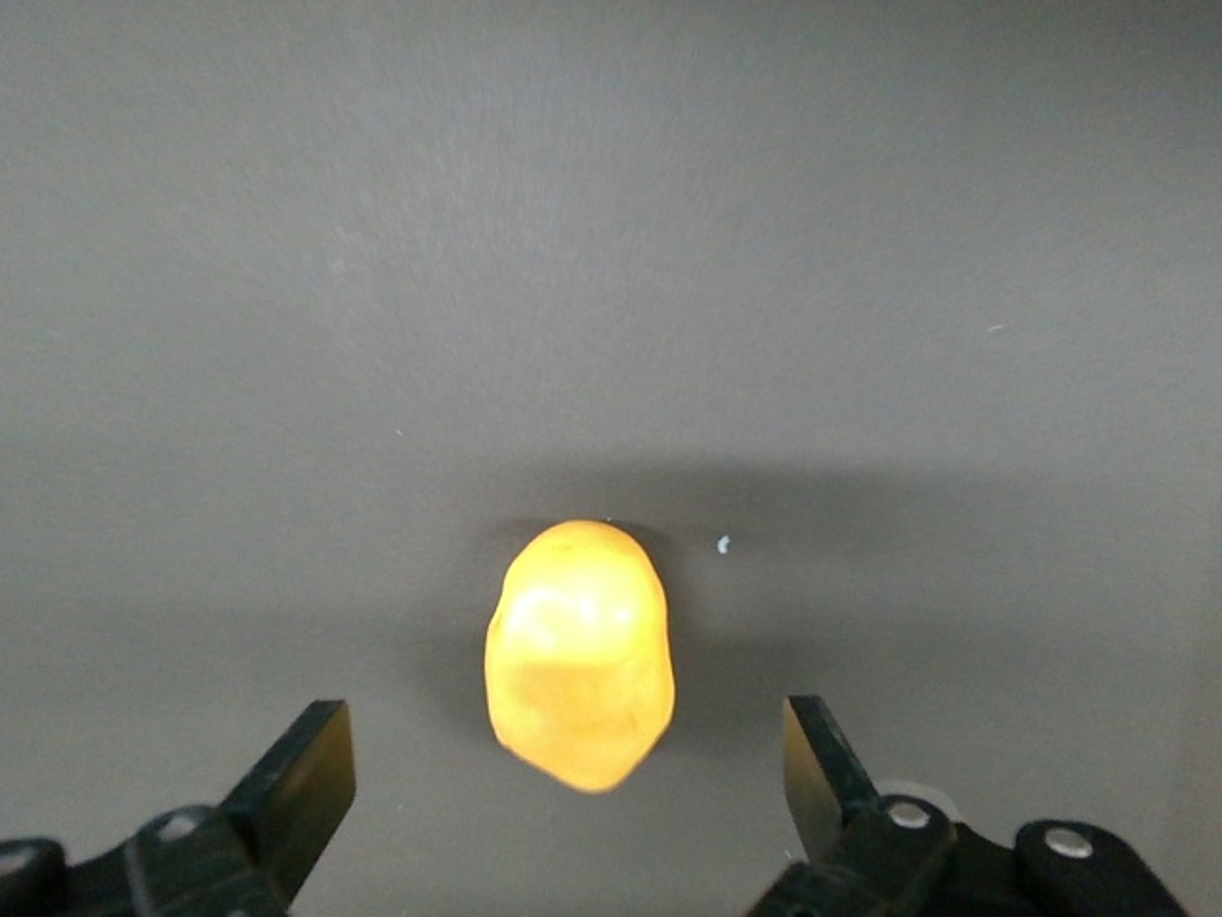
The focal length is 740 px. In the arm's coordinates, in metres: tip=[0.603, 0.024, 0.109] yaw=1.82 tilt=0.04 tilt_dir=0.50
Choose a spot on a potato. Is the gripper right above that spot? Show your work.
Potato: at (579, 650)
Where the gripper would land: (581, 641)
Gap right in the image ≈ -0.001 m
Gap up in the image ≈ -0.003 m
Image right, in the arm's axes = (cos(yaw), sin(yaw)) = (cos(1.82), sin(1.82)) = (-0.247, 0.969)
Image up, in the arm's axes = (-sin(yaw), cos(yaw)) = (-0.969, -0.247)
Move = gap right · image right + gap up · image up = -0.001 · (-0.247, 0.969) + (-0.003) · (-0.969, -0.247) = (0.003, 0.000) m
New position = tip + move = (0.603, 0.024) + (0.003, 0.000) = (0.606, 0.024) m
Length of the move = √(0.003² + 0.000²) = 0.003 m
Lined up (within 0.02 m)? 0.003 < 0.02, so yes
